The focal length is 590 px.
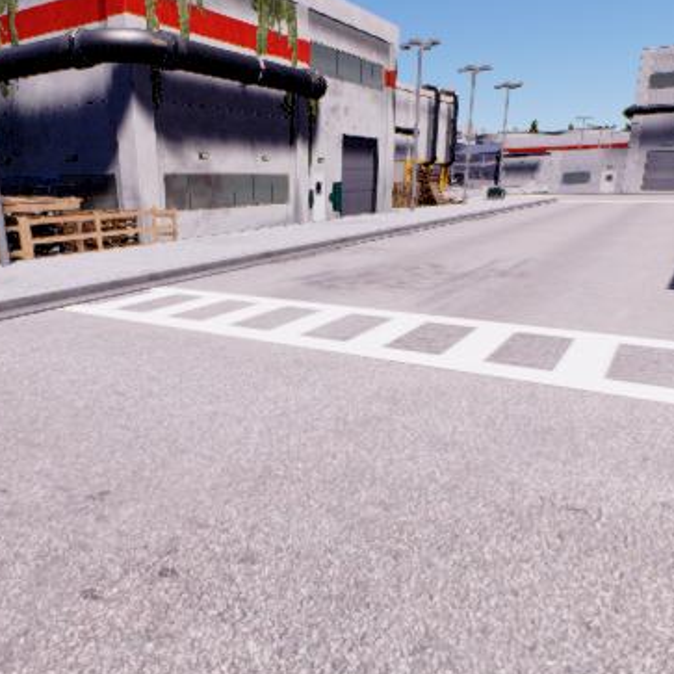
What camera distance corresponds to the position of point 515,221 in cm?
3306

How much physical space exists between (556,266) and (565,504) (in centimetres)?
1311

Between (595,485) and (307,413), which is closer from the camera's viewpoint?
(595,485)

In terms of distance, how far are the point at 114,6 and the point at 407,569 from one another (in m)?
22.1

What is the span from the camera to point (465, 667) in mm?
2908

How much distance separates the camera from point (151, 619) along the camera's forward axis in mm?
3091

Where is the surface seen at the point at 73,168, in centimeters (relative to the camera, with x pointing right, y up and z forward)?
(-1051, 664, 2288)

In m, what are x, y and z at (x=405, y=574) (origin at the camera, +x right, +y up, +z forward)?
(0.40, -1.45, 3.59)

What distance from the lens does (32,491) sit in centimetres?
437

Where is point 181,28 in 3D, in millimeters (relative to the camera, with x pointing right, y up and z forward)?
(-5929, 11406, 22300)

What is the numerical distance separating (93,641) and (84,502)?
152 centimetres

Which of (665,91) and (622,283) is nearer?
(622,283)

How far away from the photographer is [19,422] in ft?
18.6

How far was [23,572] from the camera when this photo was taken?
341 centimetres

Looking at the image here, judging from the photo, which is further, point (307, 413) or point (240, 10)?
point (240, 10)

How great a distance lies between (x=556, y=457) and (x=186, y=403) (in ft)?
12.0

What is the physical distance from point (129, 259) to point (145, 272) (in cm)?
304

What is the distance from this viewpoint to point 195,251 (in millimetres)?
18172

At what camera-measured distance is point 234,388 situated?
22.2ft

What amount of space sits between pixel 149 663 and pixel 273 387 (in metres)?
4.21

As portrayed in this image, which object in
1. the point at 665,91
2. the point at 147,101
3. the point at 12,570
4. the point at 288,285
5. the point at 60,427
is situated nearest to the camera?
the point at 12,570

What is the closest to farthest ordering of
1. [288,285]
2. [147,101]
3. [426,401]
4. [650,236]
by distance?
[426,401], [288,285], [147,101], [650,236]

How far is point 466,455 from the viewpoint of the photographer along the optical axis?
5.23 metres
